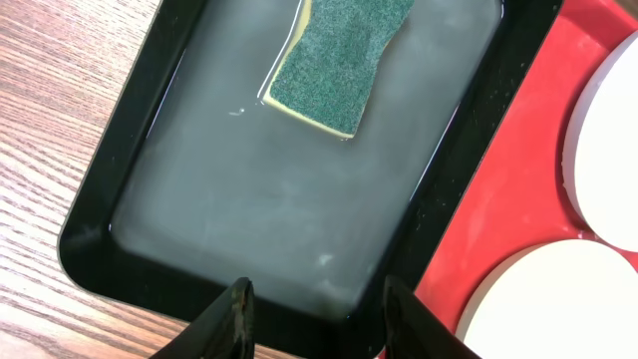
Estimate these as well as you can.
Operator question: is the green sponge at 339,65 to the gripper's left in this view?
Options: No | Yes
No
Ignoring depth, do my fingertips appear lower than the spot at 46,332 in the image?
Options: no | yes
no
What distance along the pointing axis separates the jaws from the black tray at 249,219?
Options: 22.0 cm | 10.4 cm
10.4 cm
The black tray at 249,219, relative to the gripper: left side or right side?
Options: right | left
left
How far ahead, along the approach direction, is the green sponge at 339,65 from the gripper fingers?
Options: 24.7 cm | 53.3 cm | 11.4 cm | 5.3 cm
11.4 cm
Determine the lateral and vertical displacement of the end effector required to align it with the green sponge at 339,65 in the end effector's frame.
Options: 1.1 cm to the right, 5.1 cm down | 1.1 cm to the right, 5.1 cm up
1.1 cm to the right, 5.1 cm up
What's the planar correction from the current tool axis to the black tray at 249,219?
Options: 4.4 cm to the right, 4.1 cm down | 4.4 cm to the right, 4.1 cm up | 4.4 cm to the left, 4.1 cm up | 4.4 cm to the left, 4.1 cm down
4.4 cm to the left, 4.1 cm down
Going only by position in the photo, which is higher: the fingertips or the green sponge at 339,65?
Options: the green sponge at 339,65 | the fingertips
the green sponge at 339,65
